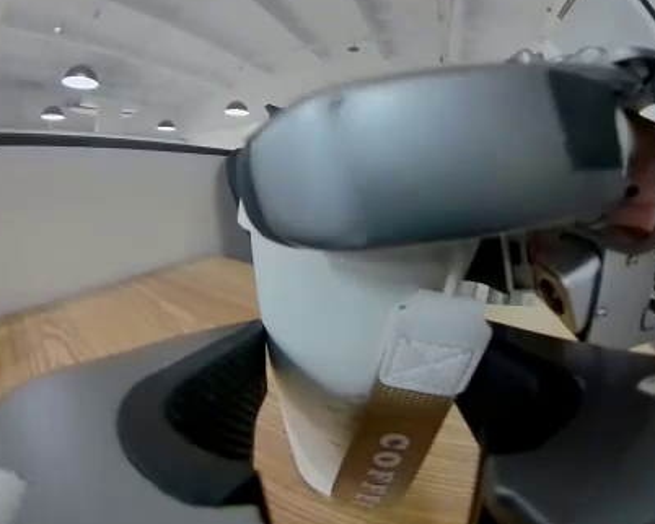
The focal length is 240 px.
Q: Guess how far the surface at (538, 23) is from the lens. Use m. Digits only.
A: 1.7
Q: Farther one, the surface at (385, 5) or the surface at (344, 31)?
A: surface at (344, 31)
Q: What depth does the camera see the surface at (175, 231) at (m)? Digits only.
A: 0.5
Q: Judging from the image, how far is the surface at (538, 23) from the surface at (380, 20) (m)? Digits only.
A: 2.6
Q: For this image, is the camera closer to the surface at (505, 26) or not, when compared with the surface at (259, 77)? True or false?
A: True
